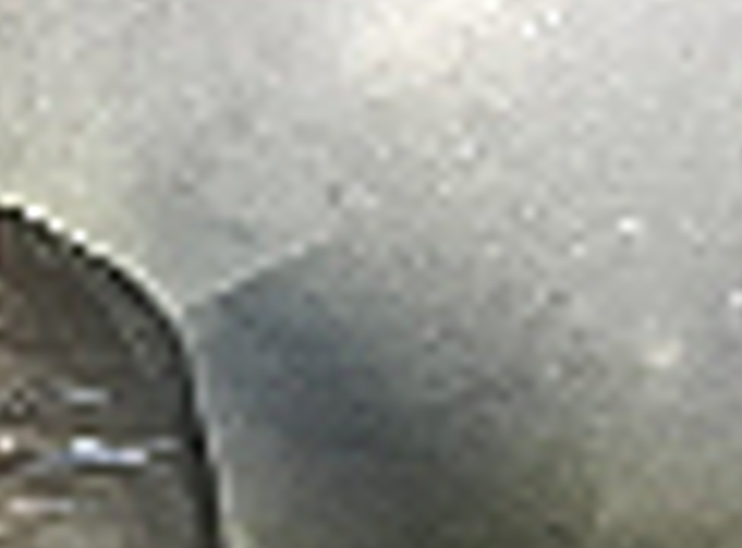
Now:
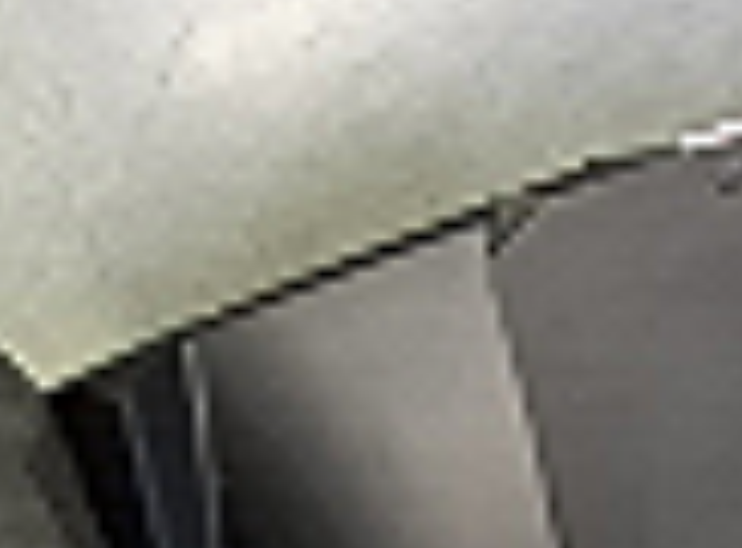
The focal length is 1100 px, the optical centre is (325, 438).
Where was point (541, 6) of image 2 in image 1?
[670, 357]
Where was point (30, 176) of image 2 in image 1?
hidden
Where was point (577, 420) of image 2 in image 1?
out of view
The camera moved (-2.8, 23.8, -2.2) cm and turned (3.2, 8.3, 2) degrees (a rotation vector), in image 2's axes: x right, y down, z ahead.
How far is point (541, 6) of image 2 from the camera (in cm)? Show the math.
In image 1: (670, 357)
Lens distortion: small
With the camera's turn undone = (670, 357) rotated by (-3.2, -8.3, -2) degrees = (499, 412)
Shift in y = 412 - 6 = 406 px
Pixels from centre = 412 - 438 = -26 px
Depth = (focal length * move down - pixels from centre * move ahead) / shift = (1100 * 23.8 - (-26) * (-2.2)) / 406 = (26180 - 57.2) / 406 = 26122.8 / 406 = 64.3 cm
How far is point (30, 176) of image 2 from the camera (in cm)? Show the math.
In image 1: hidden, so can't triangulate
Depth by eye: about 85.4 cm
